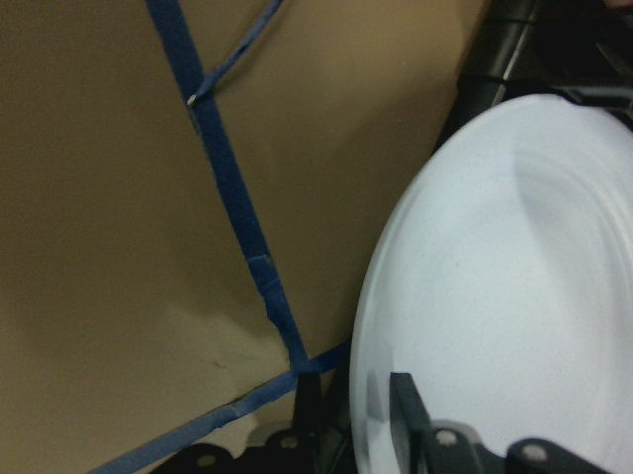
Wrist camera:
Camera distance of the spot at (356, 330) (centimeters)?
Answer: Somewhere near 14.8 centimeters.
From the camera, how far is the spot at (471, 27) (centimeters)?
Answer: Close to 19.1 centimeters.
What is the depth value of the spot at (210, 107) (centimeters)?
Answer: Estimated at 16.0 centimeters.
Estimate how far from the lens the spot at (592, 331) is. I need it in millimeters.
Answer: About 214 millimeters.
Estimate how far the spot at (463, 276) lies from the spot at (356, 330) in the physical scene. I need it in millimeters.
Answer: I'd say 56 millimeters.
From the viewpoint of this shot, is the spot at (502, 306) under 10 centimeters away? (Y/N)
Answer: N.
